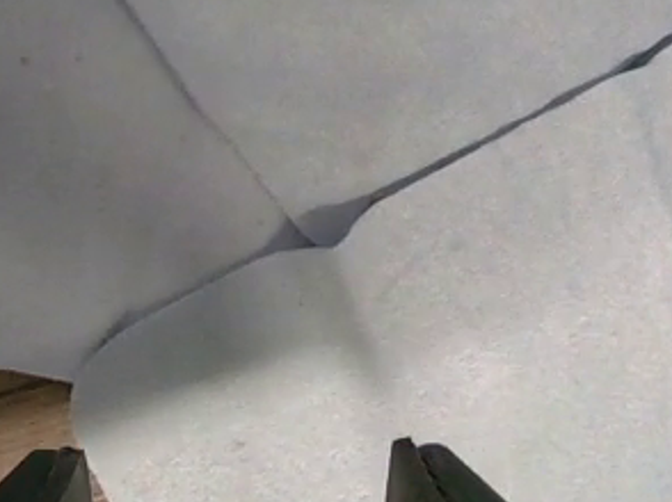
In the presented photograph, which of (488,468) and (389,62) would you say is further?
(488,468)

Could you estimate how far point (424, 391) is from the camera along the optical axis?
12.9 cm

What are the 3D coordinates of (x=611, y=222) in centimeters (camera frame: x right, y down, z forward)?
(3.8, -0.4, 12.9)

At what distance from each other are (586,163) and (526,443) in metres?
0.043

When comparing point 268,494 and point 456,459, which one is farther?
point 268,494

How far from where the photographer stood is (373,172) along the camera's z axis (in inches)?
4.54

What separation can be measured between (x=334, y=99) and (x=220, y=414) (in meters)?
0.044

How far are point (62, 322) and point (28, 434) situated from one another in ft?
0.052

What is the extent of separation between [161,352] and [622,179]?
0.220 feet

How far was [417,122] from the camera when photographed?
0.115m

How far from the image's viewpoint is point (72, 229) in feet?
0.346

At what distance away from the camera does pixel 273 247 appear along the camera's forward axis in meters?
0.114

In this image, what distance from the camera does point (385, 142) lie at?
0.114 metres

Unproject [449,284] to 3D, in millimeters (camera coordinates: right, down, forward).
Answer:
(15, 4, 124)

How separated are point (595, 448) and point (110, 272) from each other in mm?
79

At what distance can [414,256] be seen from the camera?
0.121m

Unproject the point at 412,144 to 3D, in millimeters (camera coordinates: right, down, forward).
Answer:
(10, -14, 116)

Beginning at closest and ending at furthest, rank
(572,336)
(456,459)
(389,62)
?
(456,459)
(389,62)
(572,336)

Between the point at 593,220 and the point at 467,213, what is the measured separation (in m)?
0.019

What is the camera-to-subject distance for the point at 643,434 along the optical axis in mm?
144

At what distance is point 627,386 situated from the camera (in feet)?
0.459

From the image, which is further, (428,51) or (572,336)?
(572,336)

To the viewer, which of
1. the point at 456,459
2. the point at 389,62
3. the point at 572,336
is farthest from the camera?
the point at 572,336
